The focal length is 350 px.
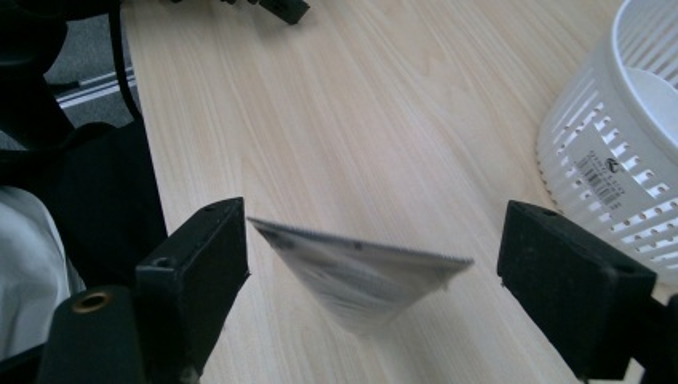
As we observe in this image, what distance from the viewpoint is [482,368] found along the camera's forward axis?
204 millimetres

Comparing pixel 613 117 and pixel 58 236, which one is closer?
pixel 613 117

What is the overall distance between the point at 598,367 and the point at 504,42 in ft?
0.99

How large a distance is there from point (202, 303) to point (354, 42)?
0.959ft

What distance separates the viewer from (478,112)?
10.86 inches

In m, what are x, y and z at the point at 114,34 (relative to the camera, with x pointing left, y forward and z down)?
(0.239, 0.367, -0.168)

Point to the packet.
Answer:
(363,272)

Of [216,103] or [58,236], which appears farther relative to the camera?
[58,236]

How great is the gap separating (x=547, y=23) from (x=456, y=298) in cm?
26.1

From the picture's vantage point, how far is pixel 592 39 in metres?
0.30

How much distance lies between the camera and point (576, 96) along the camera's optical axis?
0.20 metres

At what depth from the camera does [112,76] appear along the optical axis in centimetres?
115.6

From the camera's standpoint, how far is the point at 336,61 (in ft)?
1.00

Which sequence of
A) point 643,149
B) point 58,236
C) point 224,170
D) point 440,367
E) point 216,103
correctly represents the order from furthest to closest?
point 58,236
point 216,103
point 224,170
point 440,367
point 643,149

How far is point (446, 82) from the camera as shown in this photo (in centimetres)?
28.9

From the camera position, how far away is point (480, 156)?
0.854 feet

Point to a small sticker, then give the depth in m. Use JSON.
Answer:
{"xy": [602, 167], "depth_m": 0.183}

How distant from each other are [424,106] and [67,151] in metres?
0.38

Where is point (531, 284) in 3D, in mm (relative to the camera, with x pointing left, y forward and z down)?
(-49, 87, 23)
